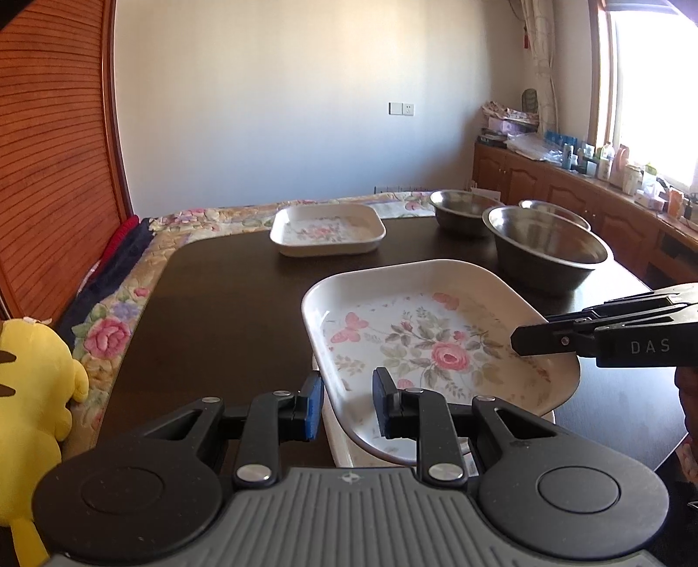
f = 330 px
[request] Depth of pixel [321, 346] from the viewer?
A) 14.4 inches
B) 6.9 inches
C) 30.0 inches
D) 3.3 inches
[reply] B
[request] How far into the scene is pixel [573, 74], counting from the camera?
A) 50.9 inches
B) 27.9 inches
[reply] A
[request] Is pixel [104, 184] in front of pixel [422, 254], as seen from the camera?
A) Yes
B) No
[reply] B
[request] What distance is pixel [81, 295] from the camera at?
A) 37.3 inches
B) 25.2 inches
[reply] B
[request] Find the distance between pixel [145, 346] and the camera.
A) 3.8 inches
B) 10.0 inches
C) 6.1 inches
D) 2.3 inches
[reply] B
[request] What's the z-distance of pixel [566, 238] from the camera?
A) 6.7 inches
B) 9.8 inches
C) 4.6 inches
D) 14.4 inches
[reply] D
